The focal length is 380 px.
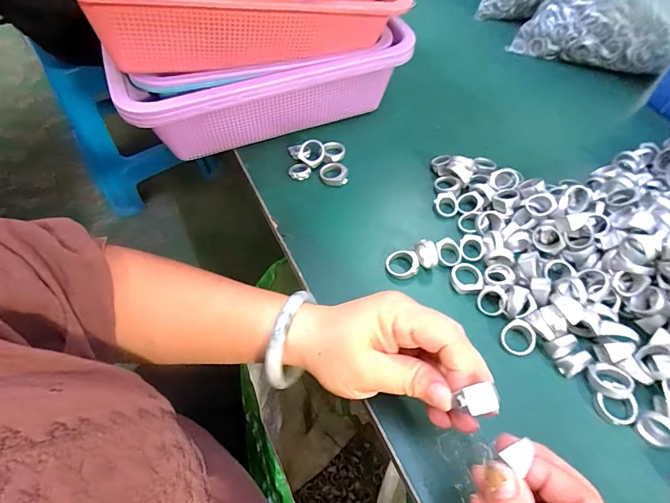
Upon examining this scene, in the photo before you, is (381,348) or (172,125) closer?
(381,348)

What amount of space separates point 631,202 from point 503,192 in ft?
0.346

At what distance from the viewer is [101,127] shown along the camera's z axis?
1.113m

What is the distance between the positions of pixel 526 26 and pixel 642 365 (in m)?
0.487

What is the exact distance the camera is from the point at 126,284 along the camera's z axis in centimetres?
28.2

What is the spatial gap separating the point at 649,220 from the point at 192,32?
0.404 metres

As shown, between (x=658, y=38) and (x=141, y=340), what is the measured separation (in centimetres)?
69.1

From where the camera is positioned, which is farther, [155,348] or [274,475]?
[274,475]

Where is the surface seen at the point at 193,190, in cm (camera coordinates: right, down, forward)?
(-48.4, -20.7, 131.5)

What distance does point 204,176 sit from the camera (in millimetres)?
1289

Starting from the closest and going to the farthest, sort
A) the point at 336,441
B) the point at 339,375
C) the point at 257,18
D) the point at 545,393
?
1. the point at 339,375
2. the point at 545,393
3. the point at 257,18
4. the point at 336,441

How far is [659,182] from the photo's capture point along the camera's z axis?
37.9 centimetres

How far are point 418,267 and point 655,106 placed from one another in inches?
15.47

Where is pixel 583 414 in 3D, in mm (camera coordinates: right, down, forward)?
(180, 118, 279)

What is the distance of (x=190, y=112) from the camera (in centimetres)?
34.3

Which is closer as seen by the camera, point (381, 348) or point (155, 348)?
point (381, 348)

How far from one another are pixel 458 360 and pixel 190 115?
0.301 m

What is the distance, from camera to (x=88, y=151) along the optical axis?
118.0 cm

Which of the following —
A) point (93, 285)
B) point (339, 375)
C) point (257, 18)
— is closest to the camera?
point (339, 375)

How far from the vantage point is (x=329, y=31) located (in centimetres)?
35.8

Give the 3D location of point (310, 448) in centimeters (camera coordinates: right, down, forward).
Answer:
(-5.1, 42.0, 81.9)

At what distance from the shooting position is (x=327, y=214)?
1.249 ft

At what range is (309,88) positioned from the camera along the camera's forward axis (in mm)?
373
